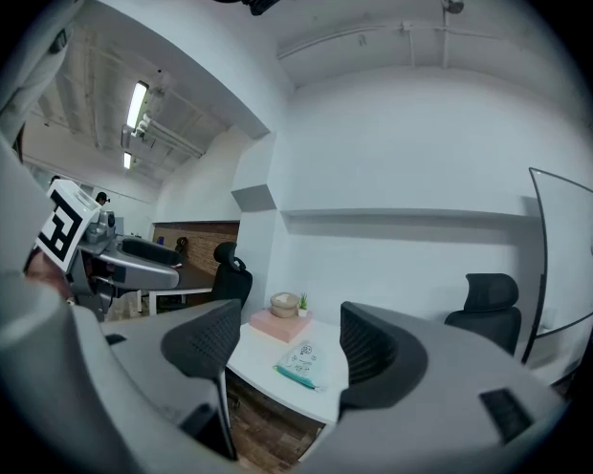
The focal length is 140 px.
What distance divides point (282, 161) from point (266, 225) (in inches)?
19.98

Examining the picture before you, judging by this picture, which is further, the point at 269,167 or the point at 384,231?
the point at 269,167

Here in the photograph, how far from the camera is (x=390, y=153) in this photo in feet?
2.355

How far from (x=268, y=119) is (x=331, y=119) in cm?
51.6

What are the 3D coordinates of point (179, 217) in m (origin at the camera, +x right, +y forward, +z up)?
(-2.159, 2.205, 0.347)

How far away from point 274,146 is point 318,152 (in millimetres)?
335

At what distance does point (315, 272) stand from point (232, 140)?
2.108 metres

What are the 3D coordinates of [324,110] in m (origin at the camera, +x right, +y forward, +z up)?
(0.257, 1.007, 1.110)

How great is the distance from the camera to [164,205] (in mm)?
2993

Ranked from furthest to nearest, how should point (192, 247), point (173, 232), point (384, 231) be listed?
point (173, 232)
point (192, 247)
point (384, 231)

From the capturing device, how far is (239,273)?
0.911 metres

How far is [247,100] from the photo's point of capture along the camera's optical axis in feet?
2.496

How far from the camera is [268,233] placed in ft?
3.352

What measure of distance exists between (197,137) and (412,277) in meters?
3.646

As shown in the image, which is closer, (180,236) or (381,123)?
(381,123)

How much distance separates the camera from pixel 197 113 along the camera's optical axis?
157.3 cm

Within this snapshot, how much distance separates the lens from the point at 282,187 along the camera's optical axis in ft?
3.446

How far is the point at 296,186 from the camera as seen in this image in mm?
998

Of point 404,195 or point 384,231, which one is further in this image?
point 384,231

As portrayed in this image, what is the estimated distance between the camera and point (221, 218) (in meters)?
1.464

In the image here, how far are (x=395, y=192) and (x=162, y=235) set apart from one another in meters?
4.818

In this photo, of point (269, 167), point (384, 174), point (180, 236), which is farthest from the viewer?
point (180, 236)

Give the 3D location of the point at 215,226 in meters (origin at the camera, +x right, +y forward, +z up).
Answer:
(-1.059, 1.739, 0.139)
